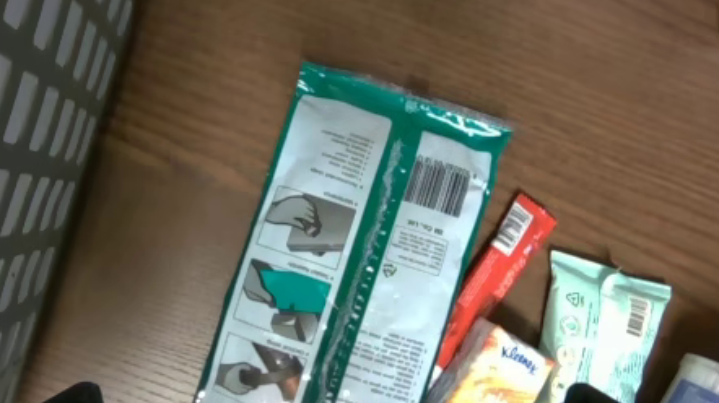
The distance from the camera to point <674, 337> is 37.0 centimetres.
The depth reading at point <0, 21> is 15.6 centimetres.
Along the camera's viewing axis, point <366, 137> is 33.0 centimetres out.
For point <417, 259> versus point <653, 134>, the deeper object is point <653, 134>.
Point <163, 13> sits 33.3 centimetres from the camera.
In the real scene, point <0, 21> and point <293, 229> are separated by 19.1 centimetres, point to point.
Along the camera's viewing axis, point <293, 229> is 31.9 centimetres out.
